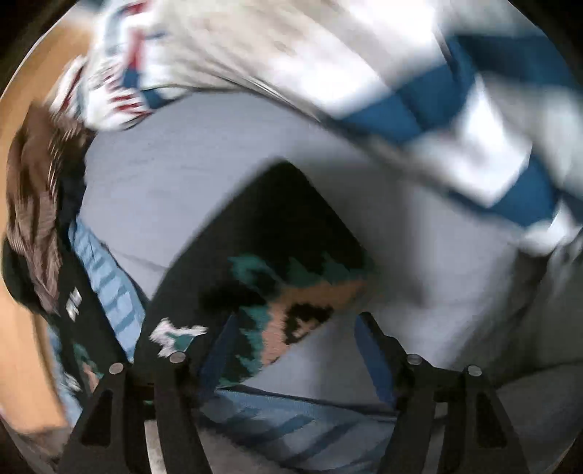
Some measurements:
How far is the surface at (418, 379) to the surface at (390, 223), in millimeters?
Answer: Roughly 131 mm
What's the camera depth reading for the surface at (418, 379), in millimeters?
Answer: Roughly 60 mm
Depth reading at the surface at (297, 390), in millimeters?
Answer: Roughly 174 mm
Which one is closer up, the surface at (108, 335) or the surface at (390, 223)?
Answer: The surface at (390, 223)
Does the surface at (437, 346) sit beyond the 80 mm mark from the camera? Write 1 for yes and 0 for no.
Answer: 1
